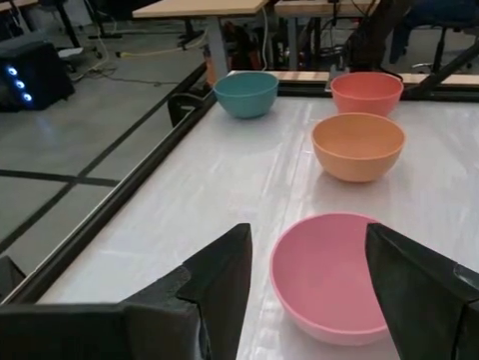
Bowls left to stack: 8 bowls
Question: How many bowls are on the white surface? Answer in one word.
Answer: Four

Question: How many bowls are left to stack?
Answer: There are 8 bowls left to stack.

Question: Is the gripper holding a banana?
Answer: No, it isn't.

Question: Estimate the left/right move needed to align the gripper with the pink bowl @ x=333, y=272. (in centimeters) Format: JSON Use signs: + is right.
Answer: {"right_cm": 5.1}

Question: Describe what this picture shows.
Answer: A black gripper is held over a white tabletop with colourful bowls on it, in a room with desks and a grey floor.

